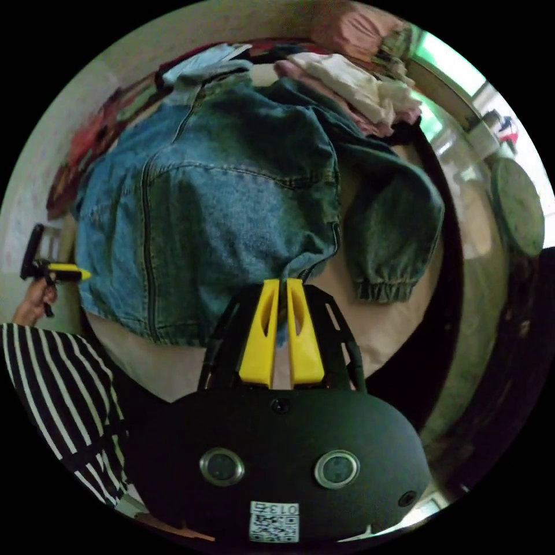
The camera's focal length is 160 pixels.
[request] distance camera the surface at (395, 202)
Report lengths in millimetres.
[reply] 164mm
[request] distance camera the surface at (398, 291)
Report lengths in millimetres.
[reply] 191mm
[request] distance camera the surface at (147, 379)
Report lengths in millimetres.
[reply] 223mm
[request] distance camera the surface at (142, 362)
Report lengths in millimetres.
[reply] 222mm
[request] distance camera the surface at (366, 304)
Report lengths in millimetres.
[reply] 226mm
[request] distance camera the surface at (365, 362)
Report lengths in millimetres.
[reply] 226mm
